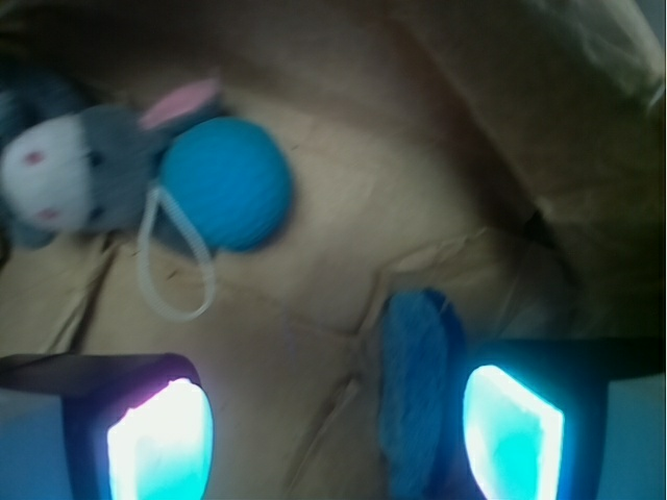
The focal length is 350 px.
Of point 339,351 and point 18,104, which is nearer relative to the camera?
point 18,104

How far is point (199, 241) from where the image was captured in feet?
0.330

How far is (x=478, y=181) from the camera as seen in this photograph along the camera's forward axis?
128mm

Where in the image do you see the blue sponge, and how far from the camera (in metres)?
[417,400], 0.114 metres

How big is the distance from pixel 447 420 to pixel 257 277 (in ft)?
0.276

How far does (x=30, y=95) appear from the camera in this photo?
0.286 feet

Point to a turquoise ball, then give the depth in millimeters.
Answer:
(224,182), 94 millimeters

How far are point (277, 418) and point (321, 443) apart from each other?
0.072 feet

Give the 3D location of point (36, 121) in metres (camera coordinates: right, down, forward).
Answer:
(-0.077, -0.037, 0.087)

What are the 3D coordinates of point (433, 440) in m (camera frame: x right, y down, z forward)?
(0.040, 0.063, 0.114)

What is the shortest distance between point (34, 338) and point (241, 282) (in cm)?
8.8

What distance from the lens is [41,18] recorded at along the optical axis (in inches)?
4.21

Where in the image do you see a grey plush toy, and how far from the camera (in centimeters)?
(63, 172), 8.4 centimeters

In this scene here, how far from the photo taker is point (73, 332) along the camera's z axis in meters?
0.130

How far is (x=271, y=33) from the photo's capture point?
10.7 cm

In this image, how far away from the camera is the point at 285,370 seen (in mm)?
138

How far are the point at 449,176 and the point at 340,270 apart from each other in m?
0.055

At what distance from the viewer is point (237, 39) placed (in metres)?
0.111

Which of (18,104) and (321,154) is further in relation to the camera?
(321,154)
